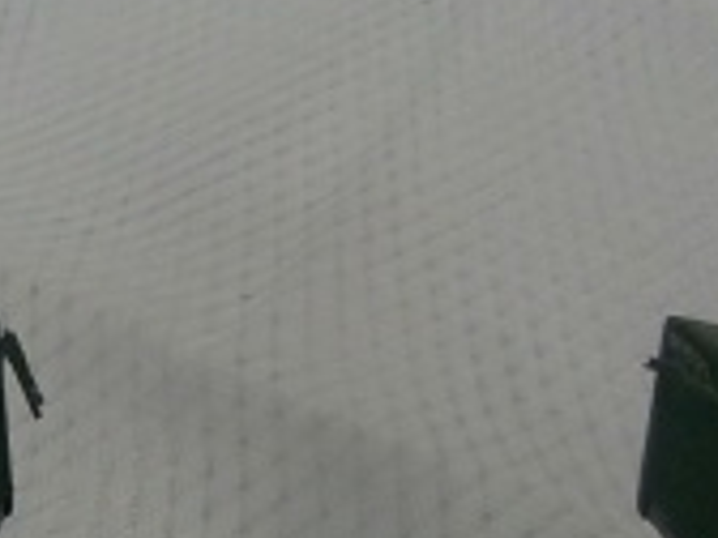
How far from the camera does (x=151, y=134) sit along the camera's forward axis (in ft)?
0.73

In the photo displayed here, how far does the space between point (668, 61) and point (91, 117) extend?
0.485 feet

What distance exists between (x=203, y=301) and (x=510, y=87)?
0.331 feet

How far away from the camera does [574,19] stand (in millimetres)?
261

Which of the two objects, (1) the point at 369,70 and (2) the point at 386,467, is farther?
(1) the point at 369,70

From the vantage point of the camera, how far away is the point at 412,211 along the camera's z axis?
21.6 centimetres

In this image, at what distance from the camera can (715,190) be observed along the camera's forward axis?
229 mm

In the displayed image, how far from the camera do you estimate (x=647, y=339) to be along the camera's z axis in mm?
202

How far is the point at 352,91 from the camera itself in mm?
238

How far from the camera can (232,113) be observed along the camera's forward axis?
0.23 m

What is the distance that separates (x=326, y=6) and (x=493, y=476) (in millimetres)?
139

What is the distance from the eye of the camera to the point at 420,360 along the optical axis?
193 mm

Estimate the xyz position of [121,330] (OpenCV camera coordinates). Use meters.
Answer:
(-0.048, 0.013, 0.185)

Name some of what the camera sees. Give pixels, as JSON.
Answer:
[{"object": "mesh", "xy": [369, 134]}]

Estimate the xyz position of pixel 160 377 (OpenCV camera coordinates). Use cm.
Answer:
(-3.9, 2.2, 18.0)

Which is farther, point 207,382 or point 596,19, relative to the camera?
point 596,19

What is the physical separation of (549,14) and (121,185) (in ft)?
0.41
